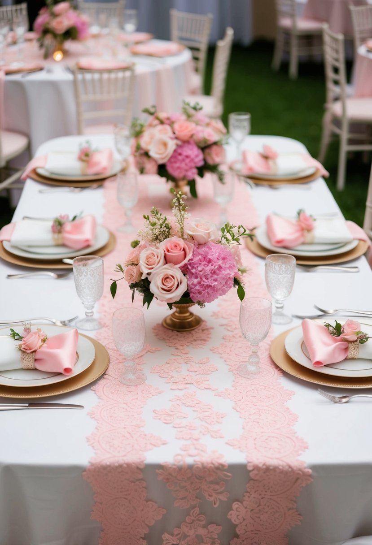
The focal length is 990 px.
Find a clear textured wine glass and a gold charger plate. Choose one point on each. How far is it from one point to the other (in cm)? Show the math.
Clear textured wine glass: pixel (129, 342), depth ≈ 213.5 cm
Gold charger plate: pixel (312, 260), depth ≈ 264.2 cm
Gap across the image ≈ 49.2 cm
Depth gap = 264.2 − 213.5 = 50.7 cm
Straight-line distance = √(gap across the image² + depth gap²) = √(49.2² + 50.7²) = 70.6 cm
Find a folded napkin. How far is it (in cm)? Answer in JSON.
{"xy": [72, 163], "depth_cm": 325.0}
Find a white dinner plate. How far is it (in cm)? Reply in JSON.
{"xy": [58, 249], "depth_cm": 267.6}
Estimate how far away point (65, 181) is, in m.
3.194
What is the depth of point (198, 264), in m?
2.204
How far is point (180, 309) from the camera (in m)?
2.341
